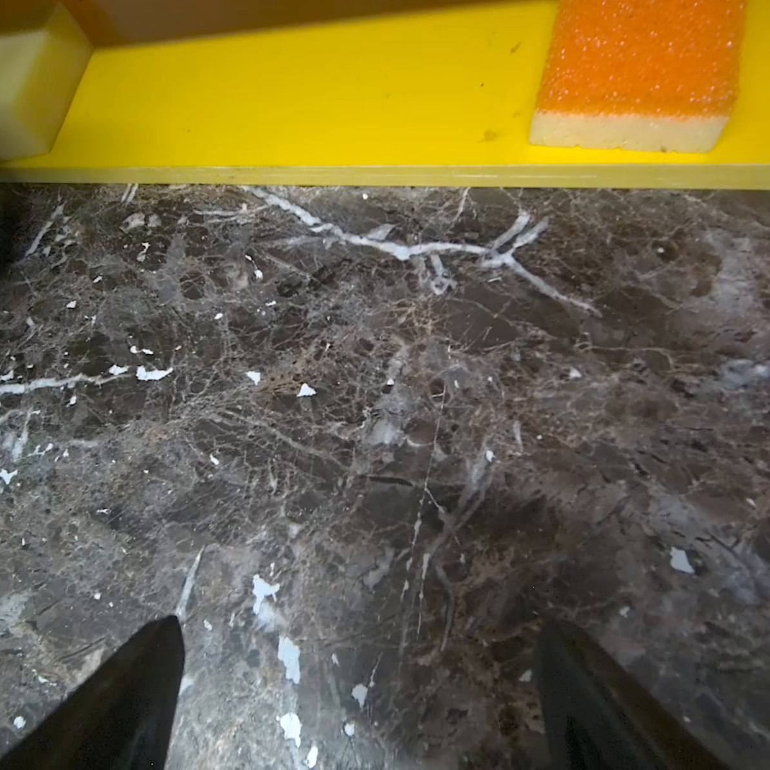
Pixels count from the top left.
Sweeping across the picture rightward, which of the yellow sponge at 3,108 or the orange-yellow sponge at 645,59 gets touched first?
The yellow sponge.
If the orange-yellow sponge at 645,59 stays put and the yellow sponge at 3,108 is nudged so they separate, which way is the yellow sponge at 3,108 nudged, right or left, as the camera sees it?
Left.
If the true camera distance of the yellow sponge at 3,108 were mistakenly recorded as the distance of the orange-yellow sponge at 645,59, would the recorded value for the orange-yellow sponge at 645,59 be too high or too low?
Too high.
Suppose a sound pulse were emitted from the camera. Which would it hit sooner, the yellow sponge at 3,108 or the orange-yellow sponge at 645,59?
The orange-yellow sponge.
